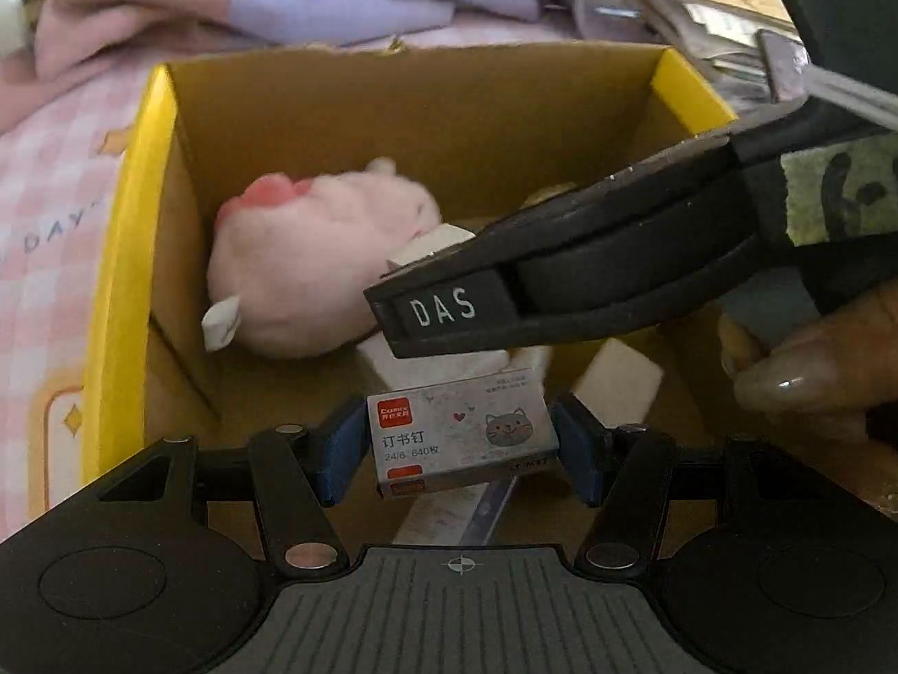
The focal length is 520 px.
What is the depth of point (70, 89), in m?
0.32
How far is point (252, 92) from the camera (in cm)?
17.9
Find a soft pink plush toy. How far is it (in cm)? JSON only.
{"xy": [296, 255], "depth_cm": 17.2}
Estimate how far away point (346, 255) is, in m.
0.19
